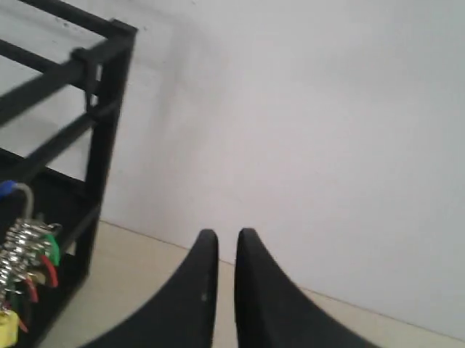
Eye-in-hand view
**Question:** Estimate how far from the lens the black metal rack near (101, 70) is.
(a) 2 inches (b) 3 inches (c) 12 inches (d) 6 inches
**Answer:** c

